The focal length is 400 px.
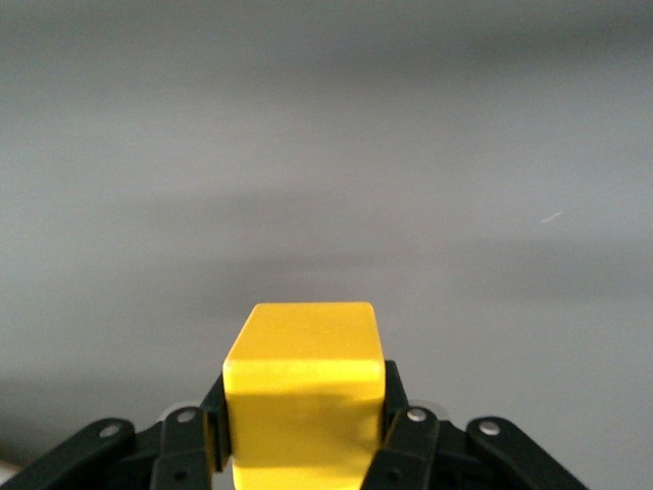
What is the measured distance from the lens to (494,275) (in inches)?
13.81

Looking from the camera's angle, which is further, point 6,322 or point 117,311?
point 6,322

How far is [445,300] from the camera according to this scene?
36.5 centimetres

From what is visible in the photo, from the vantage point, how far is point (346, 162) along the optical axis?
338 mm

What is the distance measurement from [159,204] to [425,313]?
0.274 metres

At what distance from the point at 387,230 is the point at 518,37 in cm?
17.7

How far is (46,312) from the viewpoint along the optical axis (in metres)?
0.439

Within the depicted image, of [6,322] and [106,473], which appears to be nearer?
[106,473]

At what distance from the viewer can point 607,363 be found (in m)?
0.362

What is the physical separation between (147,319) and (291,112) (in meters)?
0.266

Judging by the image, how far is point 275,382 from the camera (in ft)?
0.410

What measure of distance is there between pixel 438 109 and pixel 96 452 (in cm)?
30.6

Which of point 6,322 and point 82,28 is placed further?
point 6,322

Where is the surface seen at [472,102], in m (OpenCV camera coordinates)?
(0.113, -0.113, 0.308)

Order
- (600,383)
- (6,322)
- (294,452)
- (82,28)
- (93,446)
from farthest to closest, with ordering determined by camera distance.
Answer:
(6,322)
(600,383)
(82,28)
(294,452)
(93,446)

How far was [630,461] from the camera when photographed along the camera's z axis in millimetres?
392

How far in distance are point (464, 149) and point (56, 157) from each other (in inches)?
14.82

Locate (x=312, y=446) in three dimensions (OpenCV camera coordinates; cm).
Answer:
(-0.5, 6.6, 12.9)

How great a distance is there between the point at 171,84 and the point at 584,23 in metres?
0.324

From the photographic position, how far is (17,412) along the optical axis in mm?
497

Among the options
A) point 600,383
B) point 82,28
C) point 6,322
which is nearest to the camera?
point 82,28

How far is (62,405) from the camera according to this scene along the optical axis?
0.483 metres

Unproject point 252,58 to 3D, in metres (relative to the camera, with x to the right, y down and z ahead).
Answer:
(-0.063, -0.154, 0.321)
